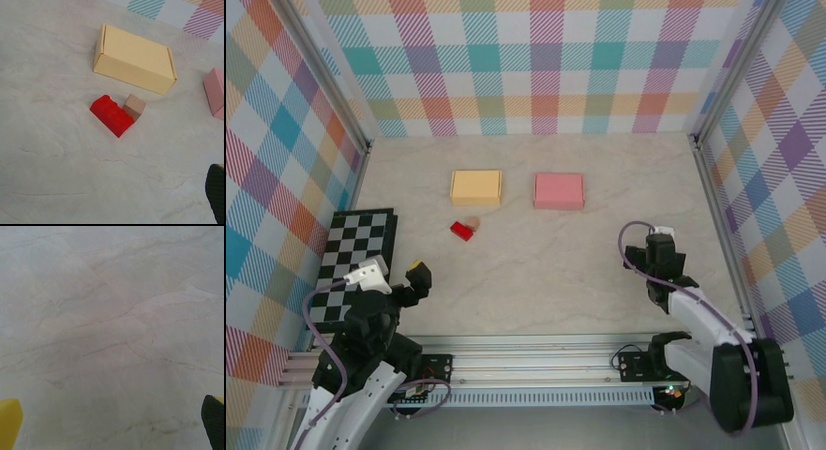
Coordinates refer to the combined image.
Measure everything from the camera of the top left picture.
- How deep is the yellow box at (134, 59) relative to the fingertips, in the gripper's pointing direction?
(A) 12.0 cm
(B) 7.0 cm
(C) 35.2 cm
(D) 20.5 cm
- C
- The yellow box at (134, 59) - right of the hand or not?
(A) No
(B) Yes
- B
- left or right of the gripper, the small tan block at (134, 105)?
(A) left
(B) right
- B
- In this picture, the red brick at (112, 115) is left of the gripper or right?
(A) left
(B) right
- B
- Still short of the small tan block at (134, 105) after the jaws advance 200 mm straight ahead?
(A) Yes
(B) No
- A
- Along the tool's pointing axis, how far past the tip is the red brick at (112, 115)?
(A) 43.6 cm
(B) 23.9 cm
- B
